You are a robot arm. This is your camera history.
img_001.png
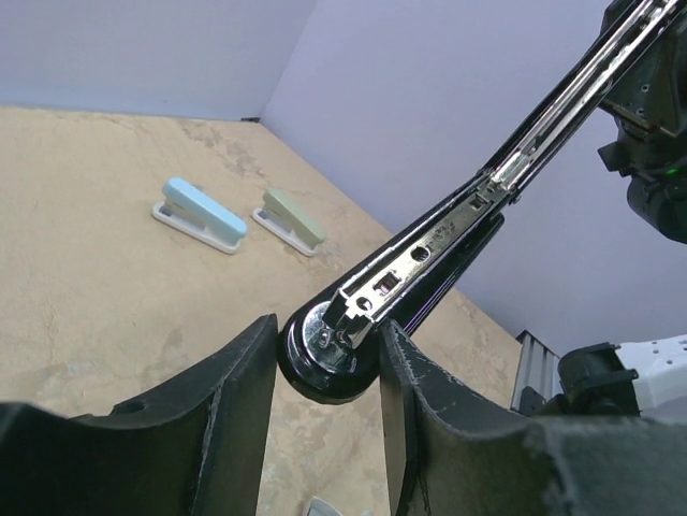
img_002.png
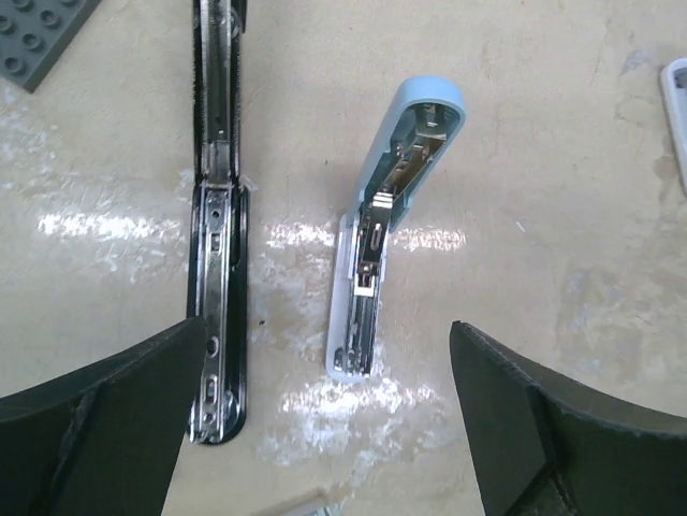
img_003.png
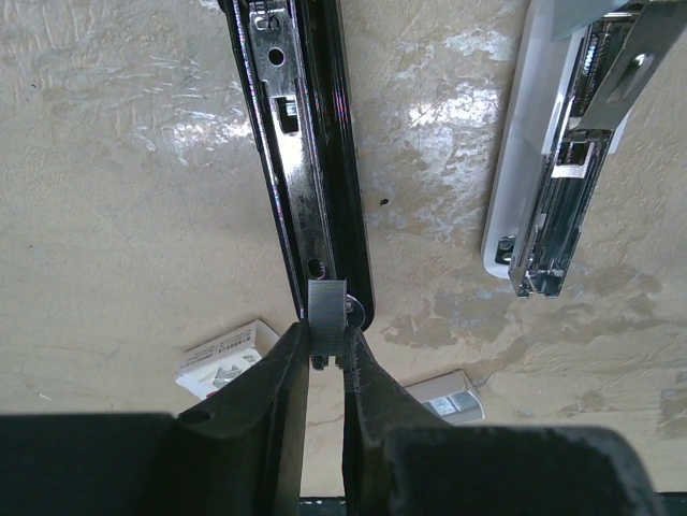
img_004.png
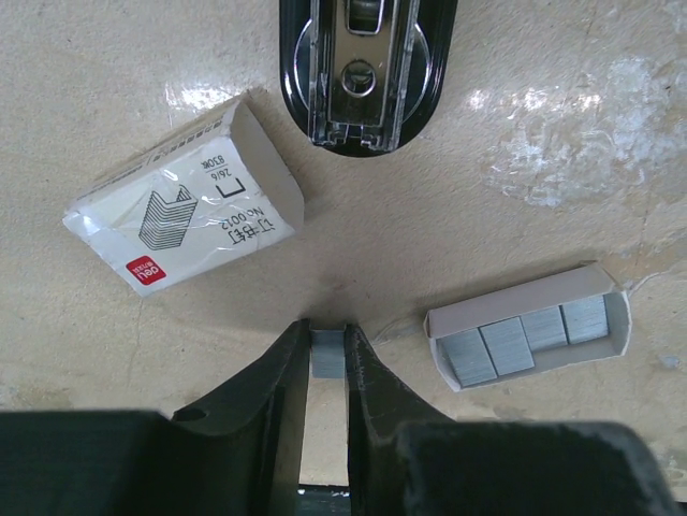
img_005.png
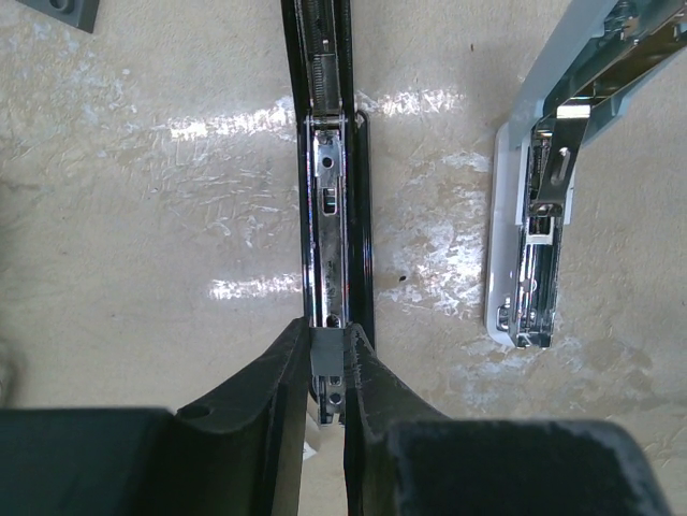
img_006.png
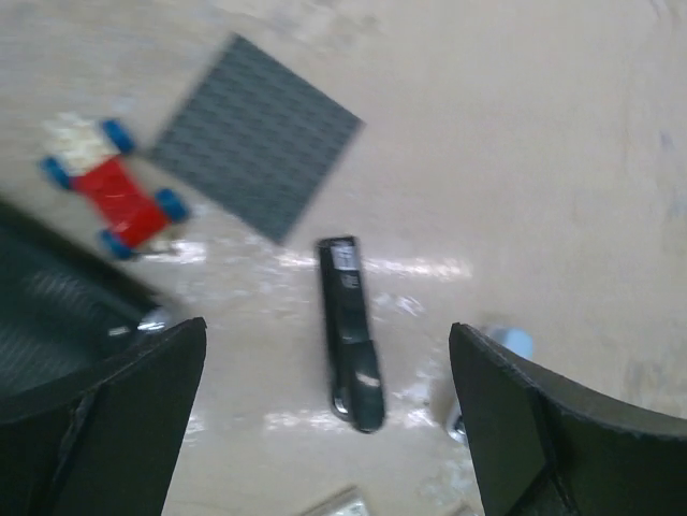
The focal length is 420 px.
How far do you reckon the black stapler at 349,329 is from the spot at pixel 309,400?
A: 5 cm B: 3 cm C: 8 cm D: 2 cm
C
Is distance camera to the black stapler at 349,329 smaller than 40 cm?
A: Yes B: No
A
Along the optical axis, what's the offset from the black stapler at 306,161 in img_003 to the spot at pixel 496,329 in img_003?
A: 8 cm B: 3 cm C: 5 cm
A
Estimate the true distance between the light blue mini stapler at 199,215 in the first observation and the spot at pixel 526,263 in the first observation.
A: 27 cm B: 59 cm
B
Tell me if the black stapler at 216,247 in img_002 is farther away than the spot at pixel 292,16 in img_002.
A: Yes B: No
B
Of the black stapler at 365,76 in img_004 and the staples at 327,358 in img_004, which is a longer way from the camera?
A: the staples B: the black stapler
A
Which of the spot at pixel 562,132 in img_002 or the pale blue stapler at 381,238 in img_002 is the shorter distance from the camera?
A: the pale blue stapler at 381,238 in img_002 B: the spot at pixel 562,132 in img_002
A
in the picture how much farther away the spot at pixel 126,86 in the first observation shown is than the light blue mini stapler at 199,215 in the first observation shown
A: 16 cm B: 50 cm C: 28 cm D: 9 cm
A
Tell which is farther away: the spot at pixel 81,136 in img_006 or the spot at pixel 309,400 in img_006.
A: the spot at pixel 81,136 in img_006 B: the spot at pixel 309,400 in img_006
B
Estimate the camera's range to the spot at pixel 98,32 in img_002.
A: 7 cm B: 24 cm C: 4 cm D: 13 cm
B
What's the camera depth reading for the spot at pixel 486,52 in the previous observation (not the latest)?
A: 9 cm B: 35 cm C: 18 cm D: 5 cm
C
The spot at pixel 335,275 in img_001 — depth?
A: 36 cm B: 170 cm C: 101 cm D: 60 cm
D
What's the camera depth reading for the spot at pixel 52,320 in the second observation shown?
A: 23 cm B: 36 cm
A
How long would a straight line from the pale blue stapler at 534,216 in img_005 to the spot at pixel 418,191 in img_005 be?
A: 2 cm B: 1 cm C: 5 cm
C
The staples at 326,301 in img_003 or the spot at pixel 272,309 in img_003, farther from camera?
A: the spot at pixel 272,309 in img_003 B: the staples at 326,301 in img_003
A
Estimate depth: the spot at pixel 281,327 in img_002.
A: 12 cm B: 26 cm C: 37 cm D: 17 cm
B
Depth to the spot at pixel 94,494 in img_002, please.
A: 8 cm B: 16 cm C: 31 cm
A
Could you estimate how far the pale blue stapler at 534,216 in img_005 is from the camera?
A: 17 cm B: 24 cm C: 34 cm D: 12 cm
A
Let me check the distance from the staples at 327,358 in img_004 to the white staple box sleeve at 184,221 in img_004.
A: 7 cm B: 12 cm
A
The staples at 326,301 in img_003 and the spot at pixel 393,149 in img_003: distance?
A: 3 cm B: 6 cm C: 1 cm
B
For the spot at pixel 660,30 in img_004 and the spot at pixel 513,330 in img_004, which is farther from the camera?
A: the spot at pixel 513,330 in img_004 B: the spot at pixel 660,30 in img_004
A
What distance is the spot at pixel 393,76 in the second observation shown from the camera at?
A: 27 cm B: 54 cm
A
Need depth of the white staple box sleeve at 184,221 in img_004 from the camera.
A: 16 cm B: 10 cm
B
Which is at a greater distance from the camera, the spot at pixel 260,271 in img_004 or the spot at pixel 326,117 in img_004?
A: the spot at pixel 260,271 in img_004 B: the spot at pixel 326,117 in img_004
A
